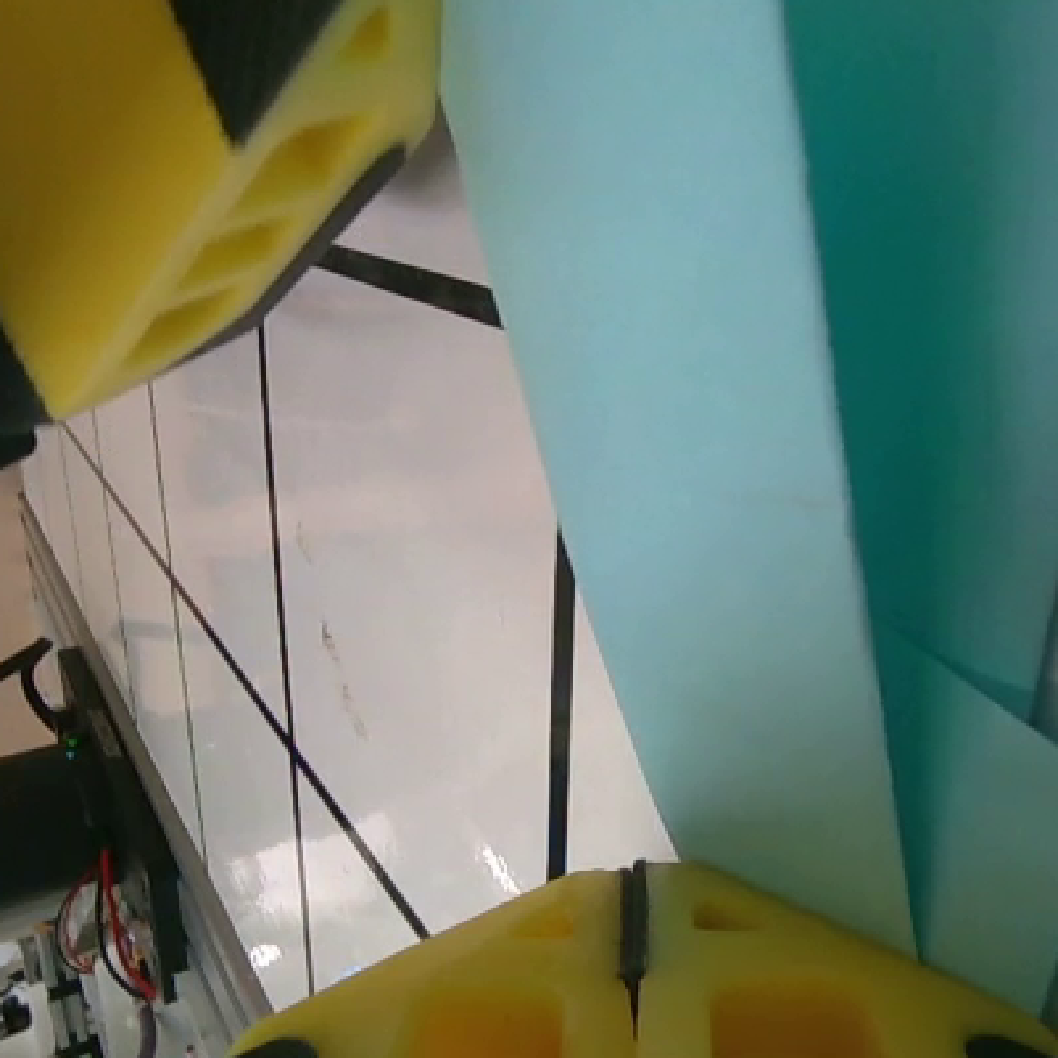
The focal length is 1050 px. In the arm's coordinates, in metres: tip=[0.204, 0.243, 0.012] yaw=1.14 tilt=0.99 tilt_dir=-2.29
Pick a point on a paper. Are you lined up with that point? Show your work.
Paper: pixel (827, 349)
Going straight down, the gripper lands at: (702, 901)
Offset right in the picture ≈ 0.021 m
Offset up in the picture ≈ 0.052 m
Picture right, in the arm's axes = (cos(yaw), sin(yaw)) = (cos(1.14), sin(1.14)) = (0.418, 0.909)
Picture up, in the arm's axes = (-sin(yaw), cos(yaw)) = (-0.909, 0.418)
Move = offset right × picture right + offset up × picture up = 0.021 × (0.418, 0.909) + 0.052 × (-0.909, 0.418) = (-0.038, 0.041) m
New position = tip + move = (0.204, 0.243) + (-0.038, 0.041) = (0.166, 0.284) m
Distance to move = √((-0.038)² + 0.041²) = 0.056 m
Lined up (within 0.02 m)? 0.056 ≥ 0.02, so no
